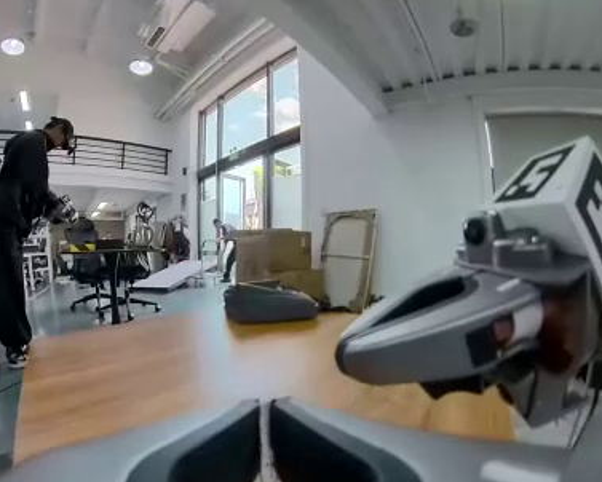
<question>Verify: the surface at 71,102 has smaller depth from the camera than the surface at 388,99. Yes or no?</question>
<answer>No</answer>
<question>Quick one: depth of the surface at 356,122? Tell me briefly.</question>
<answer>That's 3.06 metres.</answer>
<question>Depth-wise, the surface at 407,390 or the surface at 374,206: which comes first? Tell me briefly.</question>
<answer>Looks like the surface at 407,390.</answer>
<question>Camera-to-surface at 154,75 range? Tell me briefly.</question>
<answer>Depth: 4.92 metres.</answer>
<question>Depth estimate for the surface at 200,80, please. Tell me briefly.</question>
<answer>It's 4.51 metres away.</answer>
